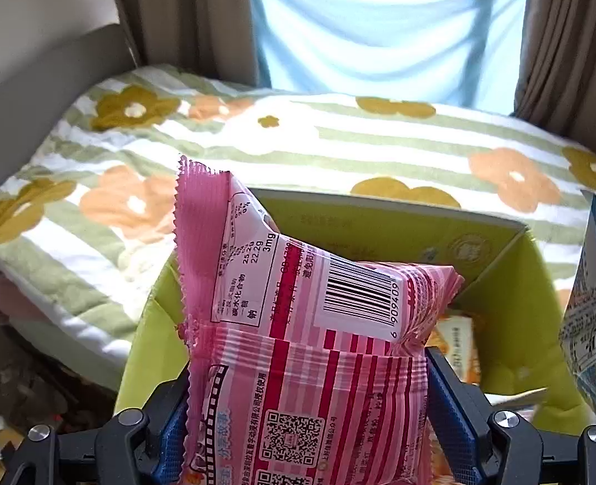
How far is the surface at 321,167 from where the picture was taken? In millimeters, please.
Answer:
The depth is 914 mm.
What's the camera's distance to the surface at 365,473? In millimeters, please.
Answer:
Its depth is about 85 mm.
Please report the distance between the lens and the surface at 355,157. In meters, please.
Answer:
Approximately 0.941 m.
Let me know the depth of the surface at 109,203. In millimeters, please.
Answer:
About 732 mm.
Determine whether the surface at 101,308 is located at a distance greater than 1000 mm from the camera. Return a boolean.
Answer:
False
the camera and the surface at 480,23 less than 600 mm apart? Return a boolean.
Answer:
False
